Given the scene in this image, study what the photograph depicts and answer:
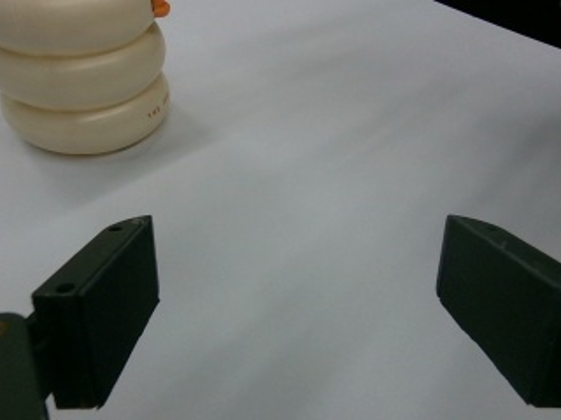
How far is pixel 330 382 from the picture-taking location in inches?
6.50

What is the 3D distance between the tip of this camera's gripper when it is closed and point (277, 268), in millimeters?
90

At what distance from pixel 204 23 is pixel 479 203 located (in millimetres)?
309

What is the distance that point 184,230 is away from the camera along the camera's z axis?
0.685 feet

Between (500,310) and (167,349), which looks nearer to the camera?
(500,310)

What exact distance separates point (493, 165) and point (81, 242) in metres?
0.281

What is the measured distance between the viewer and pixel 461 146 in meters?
0.298

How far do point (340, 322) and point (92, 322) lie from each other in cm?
13.9

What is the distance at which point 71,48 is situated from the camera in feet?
0.592

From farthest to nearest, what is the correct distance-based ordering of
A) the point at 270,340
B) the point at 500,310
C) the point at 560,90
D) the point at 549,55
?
the point at 549,55, the point at 560,90, the point at 270,340, the point at 500,310

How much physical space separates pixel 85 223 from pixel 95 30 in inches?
3.85

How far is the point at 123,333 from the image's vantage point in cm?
7.7

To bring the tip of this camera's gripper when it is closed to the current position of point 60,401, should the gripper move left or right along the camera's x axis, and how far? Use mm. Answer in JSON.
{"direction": "left", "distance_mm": 46}

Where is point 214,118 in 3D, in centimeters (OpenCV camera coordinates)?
(-4.9, -6.8, 28.1)

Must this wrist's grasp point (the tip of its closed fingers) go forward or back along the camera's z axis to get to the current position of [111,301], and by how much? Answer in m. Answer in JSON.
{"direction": "back", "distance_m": 0.042}

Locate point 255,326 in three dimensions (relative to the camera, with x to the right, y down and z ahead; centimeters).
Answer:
(-1.2, 5.4, 17.7)

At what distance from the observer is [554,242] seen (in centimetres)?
24.1

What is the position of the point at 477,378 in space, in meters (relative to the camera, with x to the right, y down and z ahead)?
(0.090, 0.078, 0.176)

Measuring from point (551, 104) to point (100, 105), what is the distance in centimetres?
38.0

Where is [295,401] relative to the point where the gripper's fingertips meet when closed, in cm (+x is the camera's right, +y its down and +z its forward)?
(0.0, 7.2, 4.4)

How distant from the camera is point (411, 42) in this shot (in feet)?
1.353

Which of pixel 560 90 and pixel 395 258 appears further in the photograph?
pixel 560 90

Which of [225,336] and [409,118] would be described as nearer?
[225,336]

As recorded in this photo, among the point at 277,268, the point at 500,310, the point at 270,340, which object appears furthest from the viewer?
the point at 277,268

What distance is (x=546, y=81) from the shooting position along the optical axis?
38.2cm

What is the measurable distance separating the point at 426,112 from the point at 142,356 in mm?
284

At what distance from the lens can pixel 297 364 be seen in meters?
0.168
